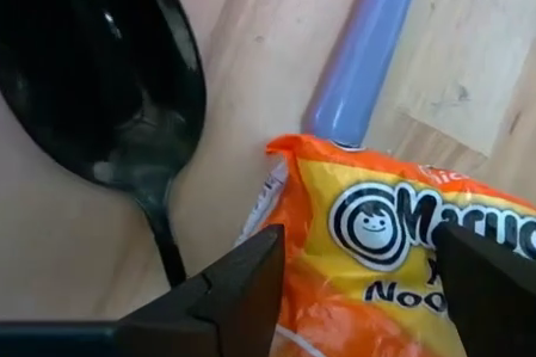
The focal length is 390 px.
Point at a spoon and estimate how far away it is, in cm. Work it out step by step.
Pixel: (86, 35)
Opposite edges: (32, 139), (199, 55)
Span in pixels = sqrt((199 - 32)**2 + (139 - 55)**2) = 187 px
Physical span ~ 4.5 cm
Depth = focal length * physical span / span in pixels = 390 * 4.5 / 187 = 9.4 cm
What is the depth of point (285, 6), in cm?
11.3
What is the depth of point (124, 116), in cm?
9.8
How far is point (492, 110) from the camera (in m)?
0.135
